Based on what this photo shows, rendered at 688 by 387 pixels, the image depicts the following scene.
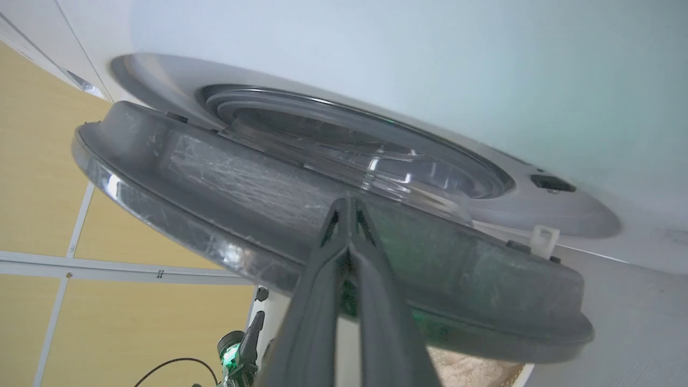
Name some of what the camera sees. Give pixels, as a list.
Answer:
- door [269, 183]

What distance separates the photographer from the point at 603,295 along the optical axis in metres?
0.460

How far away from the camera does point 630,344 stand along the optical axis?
16.45 inches

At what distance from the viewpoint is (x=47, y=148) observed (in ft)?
2.055

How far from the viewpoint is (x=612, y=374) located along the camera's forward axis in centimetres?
42.4

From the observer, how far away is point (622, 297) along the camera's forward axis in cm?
44.1
